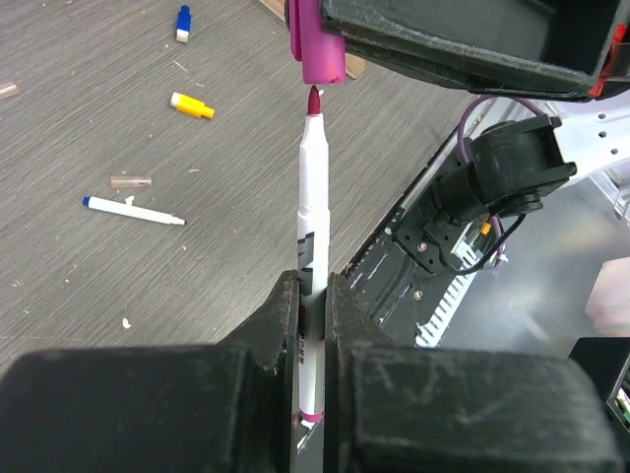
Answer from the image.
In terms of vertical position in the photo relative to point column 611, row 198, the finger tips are further down.
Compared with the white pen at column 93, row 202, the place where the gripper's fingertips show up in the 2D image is lower.
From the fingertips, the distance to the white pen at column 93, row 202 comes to 258mm.
